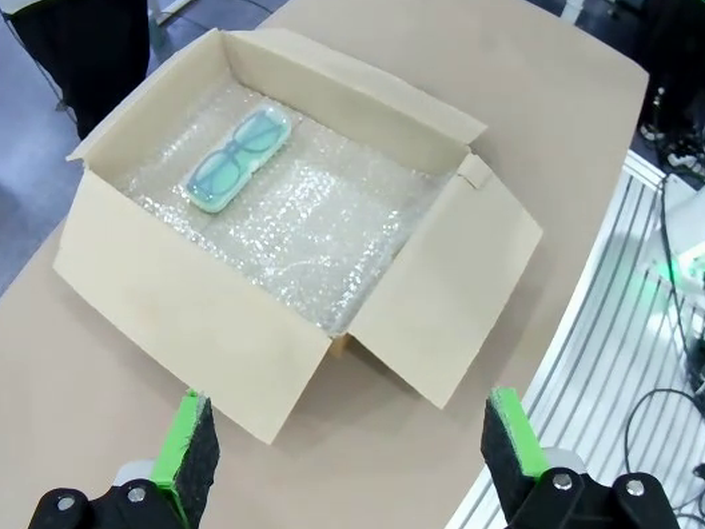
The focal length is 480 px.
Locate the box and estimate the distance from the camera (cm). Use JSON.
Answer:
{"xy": [184, 318], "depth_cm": 45.4}

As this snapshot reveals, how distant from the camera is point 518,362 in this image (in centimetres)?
51.8

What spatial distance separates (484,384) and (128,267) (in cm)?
40.1

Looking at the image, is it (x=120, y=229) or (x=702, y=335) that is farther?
(x=702, y=335)

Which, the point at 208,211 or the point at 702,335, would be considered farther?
the point at 702,335

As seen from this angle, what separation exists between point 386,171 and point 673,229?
550mm

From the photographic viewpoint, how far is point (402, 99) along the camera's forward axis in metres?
0.557

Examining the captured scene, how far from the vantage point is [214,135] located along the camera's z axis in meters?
0.607

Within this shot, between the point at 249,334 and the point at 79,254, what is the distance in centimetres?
23.2

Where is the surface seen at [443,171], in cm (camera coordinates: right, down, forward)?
(11.1, -11.2, 57.0)

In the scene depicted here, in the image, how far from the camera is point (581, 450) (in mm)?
615

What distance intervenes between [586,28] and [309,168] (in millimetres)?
2270

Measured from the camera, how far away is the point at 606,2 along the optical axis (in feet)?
7.375

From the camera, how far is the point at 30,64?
1.937 m

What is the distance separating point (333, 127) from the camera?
2.015 feet

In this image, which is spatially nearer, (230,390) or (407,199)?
(230,390)

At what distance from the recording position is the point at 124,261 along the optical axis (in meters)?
0.471

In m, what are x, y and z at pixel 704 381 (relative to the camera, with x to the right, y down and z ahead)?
(0.583, 0.189, 0.635)
